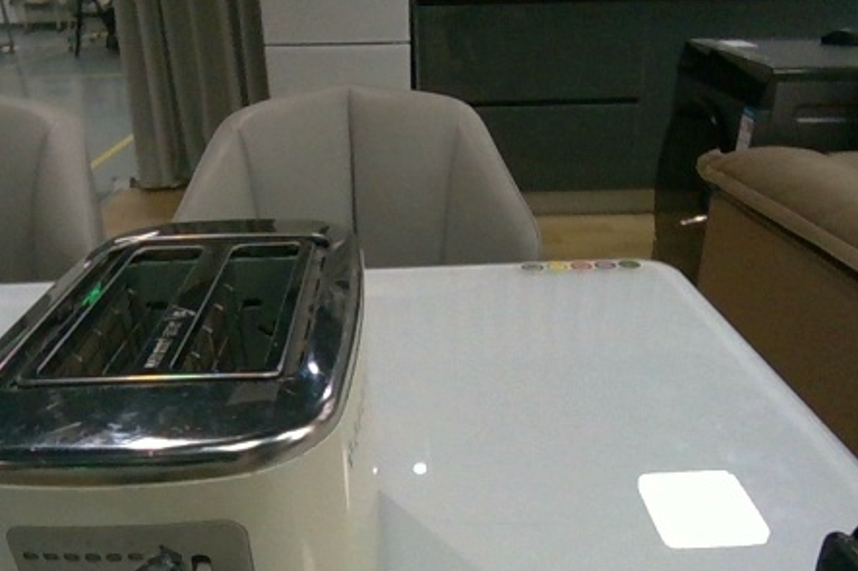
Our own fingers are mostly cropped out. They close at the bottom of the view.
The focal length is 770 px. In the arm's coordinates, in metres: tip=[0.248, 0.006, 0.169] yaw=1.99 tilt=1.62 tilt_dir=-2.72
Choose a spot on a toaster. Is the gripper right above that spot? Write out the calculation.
Toaster: pixel (173, 401)
Going straight down, the gripper lands: below the image
Error right in the image ≈ -0.093 m
Error up in the image ≈ 0.163 m
Image right, in the arm's axes = (cos(yaw), sin(yaw)) = (cos(1.99), sin(1.99)) = (-0.407, 0.913)
Image up, in the arm's axes = (-sin(yaw), cos(yaw)) = (-0.913, -0.407)
Move = error right × image right + error up × image up = -0.093 × (-0.407, 0.913) + 0.163 × (-0.913, -0.407) = (-0.111, -0.151) m
Target = tip + move = (0.248, 0.006) + (-0.111, -0.151) = (0.137, -0.145) m
Length of the move = √((-0.111)² + (-0.151)²) = 0.187 m
Lined up (within 0.02 m)? 0.187 ≥ 0.02, so no
